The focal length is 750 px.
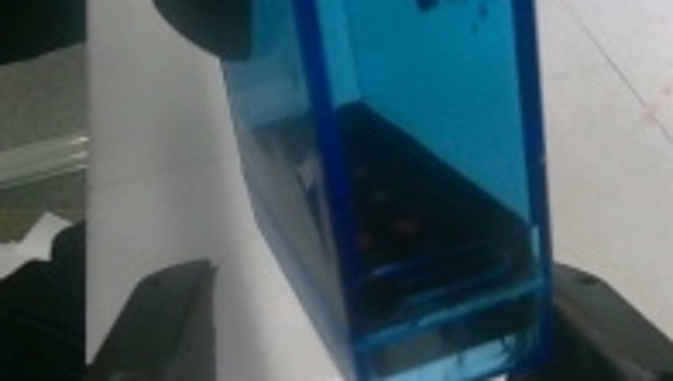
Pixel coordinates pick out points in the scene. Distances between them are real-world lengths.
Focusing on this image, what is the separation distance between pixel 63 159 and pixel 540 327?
124.3 cm

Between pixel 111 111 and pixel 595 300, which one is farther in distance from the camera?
pixel 111 111

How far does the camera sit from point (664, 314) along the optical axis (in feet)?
0.67

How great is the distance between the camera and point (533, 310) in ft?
0.26

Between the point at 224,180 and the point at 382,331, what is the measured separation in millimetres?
193

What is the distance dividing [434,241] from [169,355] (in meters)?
0.03

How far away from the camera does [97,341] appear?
0.731 ft

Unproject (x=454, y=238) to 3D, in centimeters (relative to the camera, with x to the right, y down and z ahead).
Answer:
(1.3, 0.5, 8.1)

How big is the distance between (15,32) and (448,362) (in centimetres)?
133.5

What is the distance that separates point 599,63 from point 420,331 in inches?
9.10

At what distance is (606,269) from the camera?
21.8cm

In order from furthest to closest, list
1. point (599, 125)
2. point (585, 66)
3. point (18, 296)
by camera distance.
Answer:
point (18, 296) → point (585, 66) → point (599, 125)

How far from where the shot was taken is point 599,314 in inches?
3.38

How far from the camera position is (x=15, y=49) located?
4.209ft

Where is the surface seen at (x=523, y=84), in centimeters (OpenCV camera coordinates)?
(1.7, -1.0, 7.3)

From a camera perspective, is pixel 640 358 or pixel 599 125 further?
pixel 599 125

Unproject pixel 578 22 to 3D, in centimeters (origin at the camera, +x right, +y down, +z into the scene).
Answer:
(9.3, -6.4, 30.1)

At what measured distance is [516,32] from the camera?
0.237ft

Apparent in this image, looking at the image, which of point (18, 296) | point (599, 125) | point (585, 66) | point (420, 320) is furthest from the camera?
point (18, 296)

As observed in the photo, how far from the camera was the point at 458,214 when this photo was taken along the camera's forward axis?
3.26 inches

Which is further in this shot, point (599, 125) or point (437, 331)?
point (599, 125)

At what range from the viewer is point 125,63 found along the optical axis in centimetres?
31.9

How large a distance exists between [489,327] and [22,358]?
0.25 m
